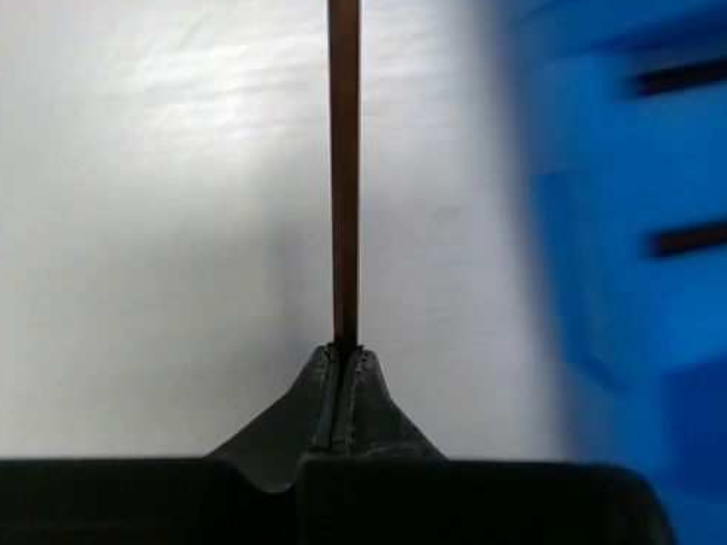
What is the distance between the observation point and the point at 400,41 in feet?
0.650

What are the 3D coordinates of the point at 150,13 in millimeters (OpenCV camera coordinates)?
(-68, -82, 186)

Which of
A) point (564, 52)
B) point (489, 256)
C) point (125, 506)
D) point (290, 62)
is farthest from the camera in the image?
point (489, 256)

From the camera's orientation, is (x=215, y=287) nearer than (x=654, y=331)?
Yes

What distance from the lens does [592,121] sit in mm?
156

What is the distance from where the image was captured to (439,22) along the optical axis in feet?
0.652

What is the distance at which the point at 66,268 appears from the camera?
195 millimetres

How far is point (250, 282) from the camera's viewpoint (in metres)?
0.204

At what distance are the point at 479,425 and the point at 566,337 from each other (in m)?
0.050

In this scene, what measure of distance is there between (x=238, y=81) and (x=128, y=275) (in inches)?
2.97

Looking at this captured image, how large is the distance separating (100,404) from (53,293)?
4.3 centimetres

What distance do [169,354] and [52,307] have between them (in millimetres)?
42

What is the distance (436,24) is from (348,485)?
0.193 metres

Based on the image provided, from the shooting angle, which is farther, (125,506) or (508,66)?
(508,66)

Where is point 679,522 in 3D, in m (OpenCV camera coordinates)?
(0.094, 0.074, 0.166)

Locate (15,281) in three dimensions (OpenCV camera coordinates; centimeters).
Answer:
(-11.7, 0.3, 19.4)

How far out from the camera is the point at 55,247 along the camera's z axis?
7.63 inches

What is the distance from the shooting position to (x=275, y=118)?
19.7 cm

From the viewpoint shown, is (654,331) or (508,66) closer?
(508,66)

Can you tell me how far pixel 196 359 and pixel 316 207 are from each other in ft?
0.227

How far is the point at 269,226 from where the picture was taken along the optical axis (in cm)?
20.2

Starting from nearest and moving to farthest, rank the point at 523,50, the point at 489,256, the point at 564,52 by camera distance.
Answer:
the point at 564,52 < the point at 523,50 < the point at 489,256

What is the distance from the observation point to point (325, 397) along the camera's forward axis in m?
0.105
